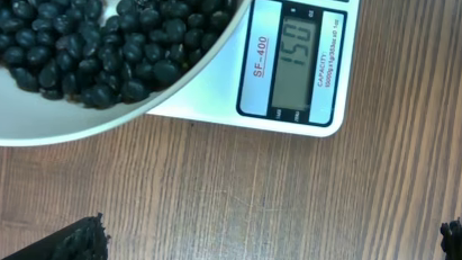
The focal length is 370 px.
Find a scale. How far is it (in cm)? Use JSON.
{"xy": [272, 84], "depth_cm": 20.3}
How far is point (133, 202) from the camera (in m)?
0.217
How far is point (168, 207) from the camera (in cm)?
21.8
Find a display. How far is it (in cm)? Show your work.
Pixel: (297, 51)
Edge pixels: (290, 108), (299, 18)
Apparent size = √((299 − 290)² + (108 − 18)²) = 90 px
Actual size ≈ 5.0 cm
Distance = focal length × actual size ÷ apparent size = 370 × 5.0 ÷ 90 = 20.6 cm
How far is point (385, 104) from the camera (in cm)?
22.4
